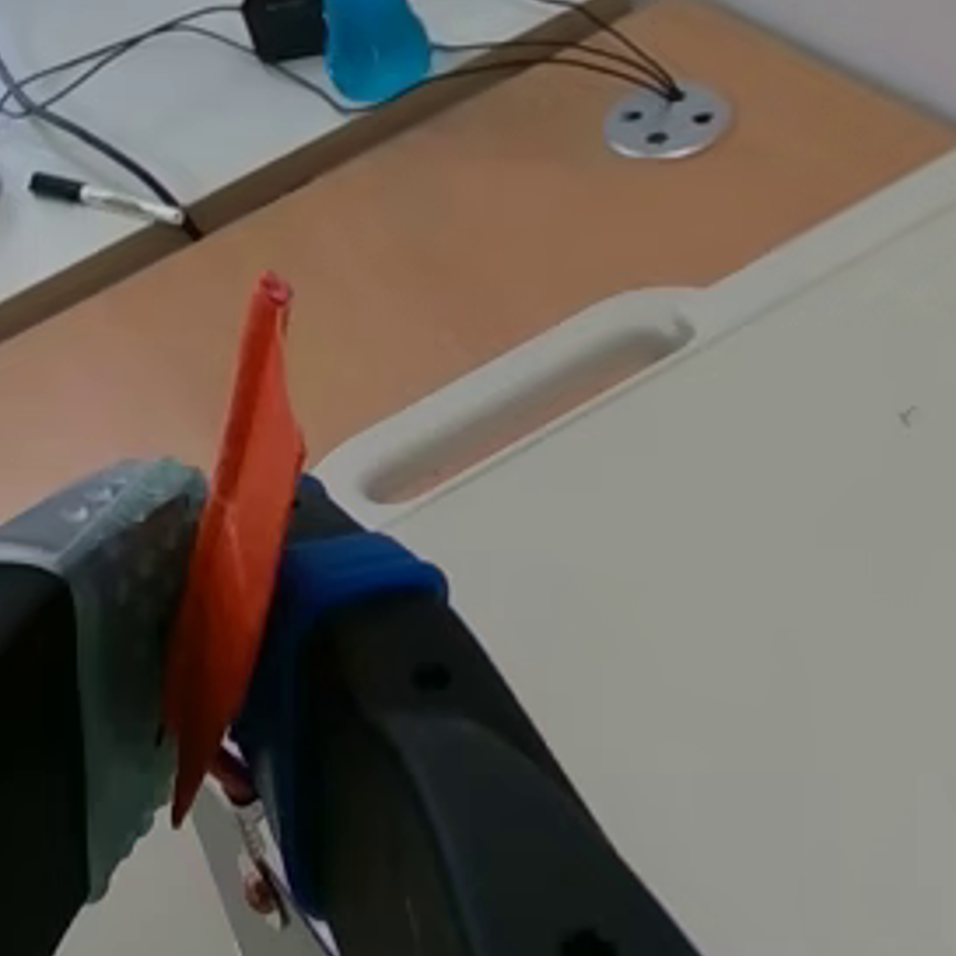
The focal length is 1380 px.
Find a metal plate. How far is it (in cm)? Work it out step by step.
Location: (653, 127)
Opposite edges: (607, 122), (730, 122)
Apparent size = 730 - 607 = 123 px
True size ~ 7.3 cm
Distance = focal length * true size / apparent size = 1380 * 7.3 / 123 = 81.9 cm
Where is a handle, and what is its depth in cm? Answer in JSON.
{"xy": [404, 460], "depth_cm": 38.5}
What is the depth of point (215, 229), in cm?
88.9
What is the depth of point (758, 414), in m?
0.358
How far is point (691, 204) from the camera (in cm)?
77.0
